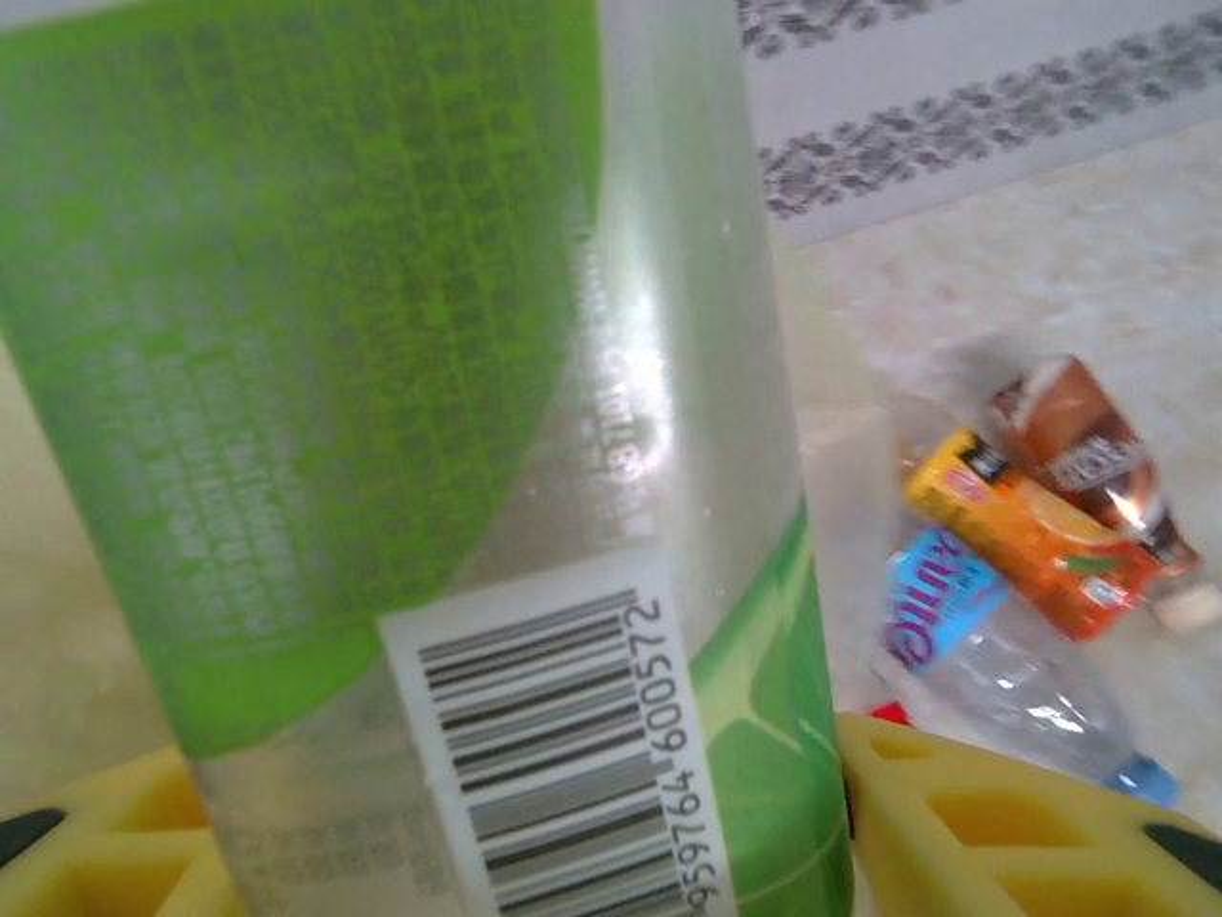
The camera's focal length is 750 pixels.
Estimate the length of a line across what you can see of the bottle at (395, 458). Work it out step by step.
True span ≈ 5.6 cm
Opposite edges: (58, 458), (797, 458)
Span in pixels = 797 − 58 = 739 px
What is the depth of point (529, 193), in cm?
5.0
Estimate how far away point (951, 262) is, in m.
0.559
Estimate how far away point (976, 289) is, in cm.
54.6
